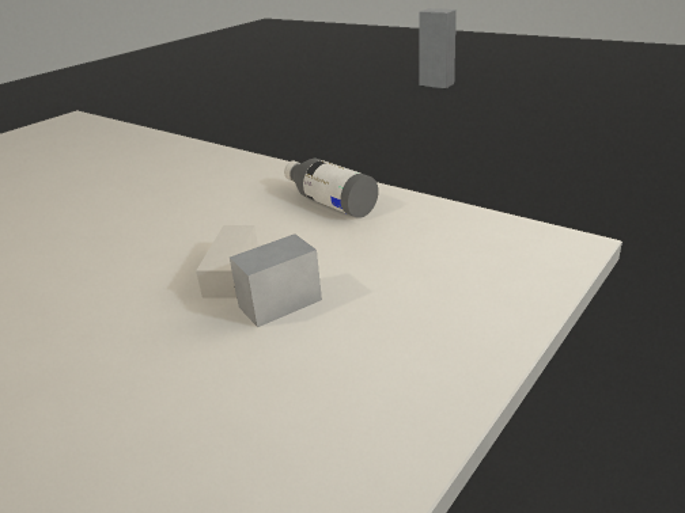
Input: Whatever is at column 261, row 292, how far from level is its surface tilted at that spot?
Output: 90 degrees
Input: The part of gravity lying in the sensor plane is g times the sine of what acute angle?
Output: 59 degrees
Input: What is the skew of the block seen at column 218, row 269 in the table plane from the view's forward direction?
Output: 9 degrees
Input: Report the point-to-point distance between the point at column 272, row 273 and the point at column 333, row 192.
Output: 24 cm
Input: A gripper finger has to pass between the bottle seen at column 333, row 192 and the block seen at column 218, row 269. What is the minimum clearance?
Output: 13 cm
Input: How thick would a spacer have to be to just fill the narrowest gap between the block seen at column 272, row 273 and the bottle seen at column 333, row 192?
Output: 15 cm
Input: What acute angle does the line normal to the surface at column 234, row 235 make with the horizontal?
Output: 90 degrees
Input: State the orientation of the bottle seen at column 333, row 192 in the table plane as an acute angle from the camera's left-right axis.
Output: 47 degrees
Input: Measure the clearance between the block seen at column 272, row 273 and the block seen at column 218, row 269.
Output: 2 cm
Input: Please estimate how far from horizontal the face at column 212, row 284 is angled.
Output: 90 degrees
